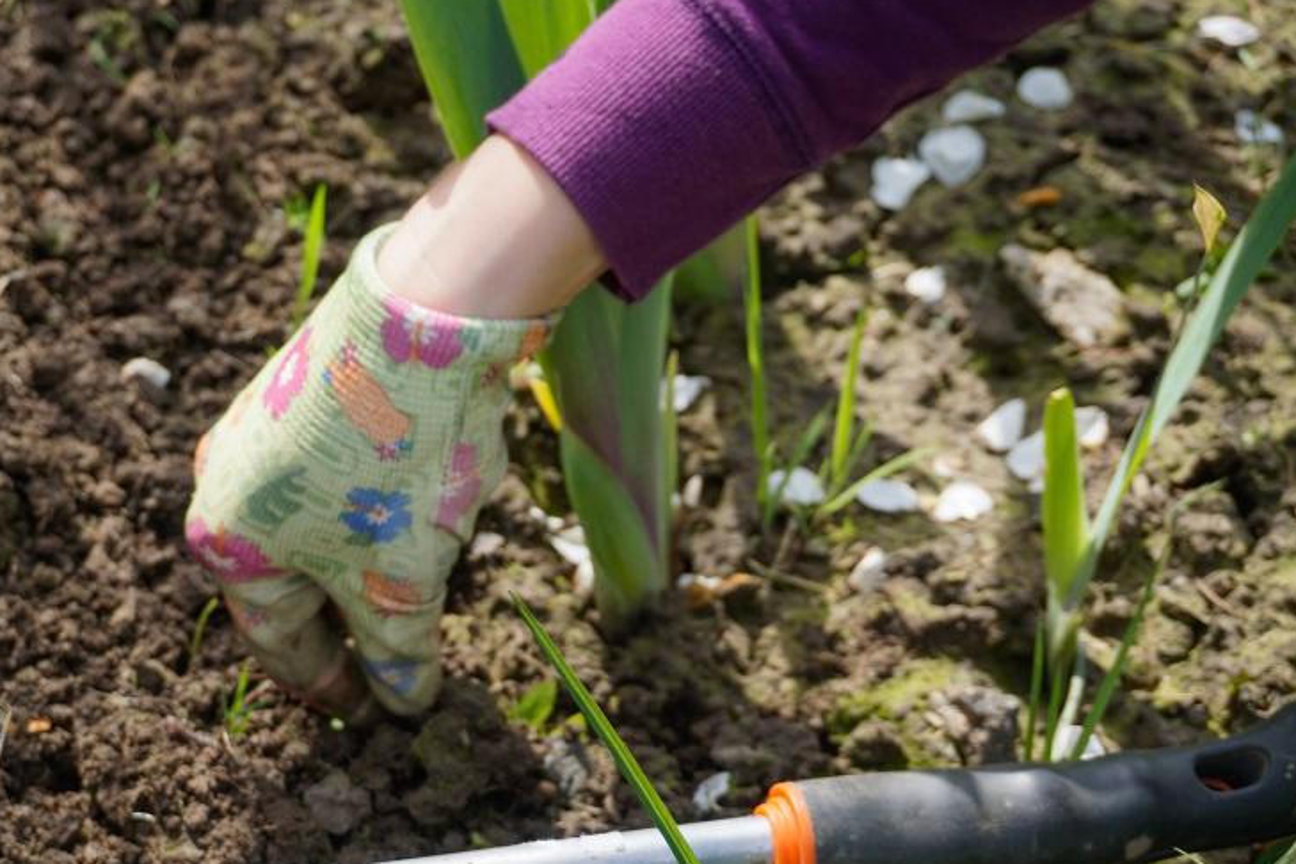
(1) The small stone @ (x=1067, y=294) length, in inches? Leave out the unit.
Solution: 1.9
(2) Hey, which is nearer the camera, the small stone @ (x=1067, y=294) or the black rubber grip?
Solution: black rubber grip
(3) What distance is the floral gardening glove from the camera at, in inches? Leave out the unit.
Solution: 28.5
